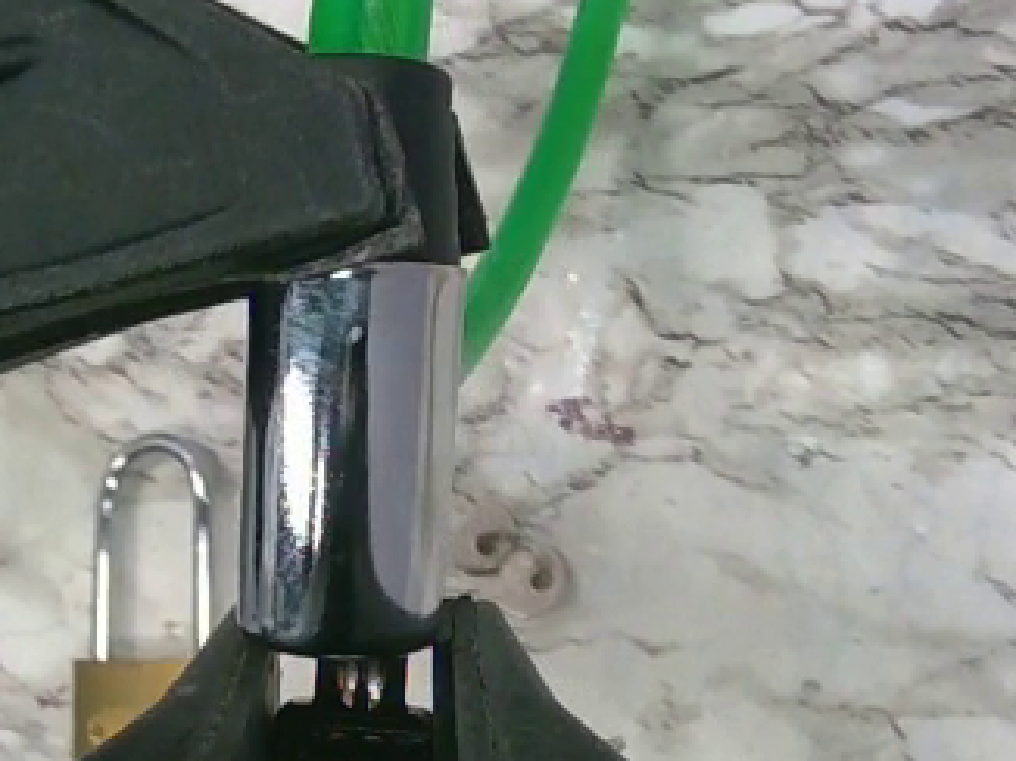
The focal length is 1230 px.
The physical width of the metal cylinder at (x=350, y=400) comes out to 21 mm.
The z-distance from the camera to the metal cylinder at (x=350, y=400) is 121 mm.
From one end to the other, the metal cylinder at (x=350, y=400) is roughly 39 mm.
